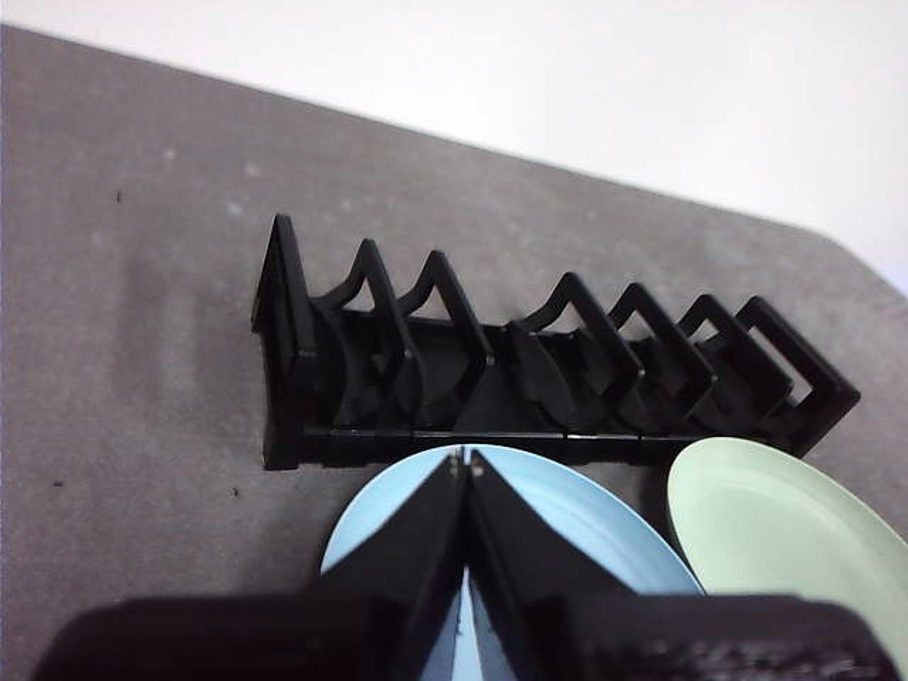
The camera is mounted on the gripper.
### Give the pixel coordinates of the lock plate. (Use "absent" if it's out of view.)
absent

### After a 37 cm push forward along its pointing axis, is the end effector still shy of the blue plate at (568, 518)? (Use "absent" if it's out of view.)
No.

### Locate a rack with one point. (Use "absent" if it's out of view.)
(539, 372)

